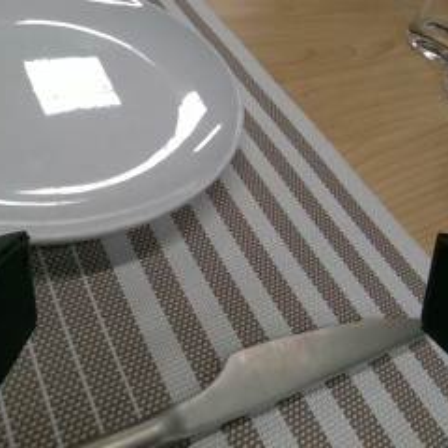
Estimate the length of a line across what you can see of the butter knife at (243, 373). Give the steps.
True size ≈ 2.1 cm
Opposite edges: (234, 353), (260, 411)
Size in pixels = sqrt((260 - 234)^2 + (411 - 353)^2) = 64 px
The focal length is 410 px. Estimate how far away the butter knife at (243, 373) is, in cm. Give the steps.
Distance = focal length * true size / size in pixels = 410 * 2.1 / 64 = 13.5 cm
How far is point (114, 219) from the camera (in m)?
0.156
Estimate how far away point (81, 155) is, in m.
0.192
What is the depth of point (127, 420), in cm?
13.3
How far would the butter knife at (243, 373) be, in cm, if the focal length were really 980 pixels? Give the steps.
Distance = focal length * true size / size in pixels = 980 * 2.1 / 64 = 32.2 cm
